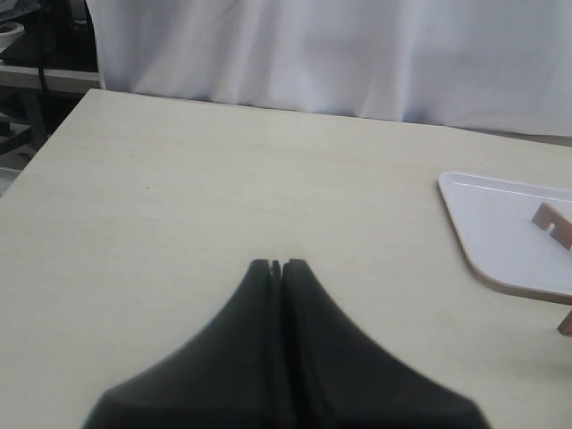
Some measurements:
[INFO] the tray or the point at (x=330, y=362) in front: the point at (x=330, y=362)
[INFO] the point at (x=525, y=374) observed depth: 305 mm
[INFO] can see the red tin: 0
